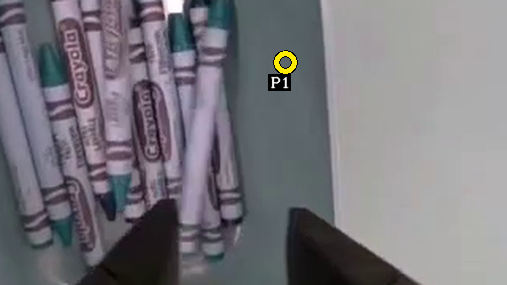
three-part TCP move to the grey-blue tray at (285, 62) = Right 0.017 m; up 0.025 m; forward 0.054 m.
